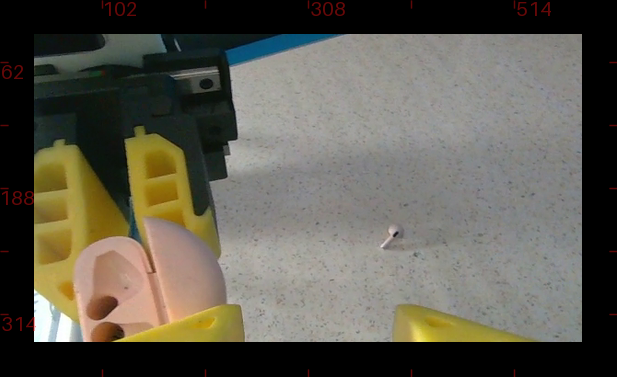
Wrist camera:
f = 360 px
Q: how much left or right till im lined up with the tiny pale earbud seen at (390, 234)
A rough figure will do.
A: 8 centimeters to the right to line up with the tiny pale earbud seen at (390, 234).
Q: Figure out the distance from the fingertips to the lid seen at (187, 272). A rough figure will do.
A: The gap is 4 centimeters.
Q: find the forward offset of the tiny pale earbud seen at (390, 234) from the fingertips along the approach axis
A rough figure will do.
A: Around 26 centimeters forward.
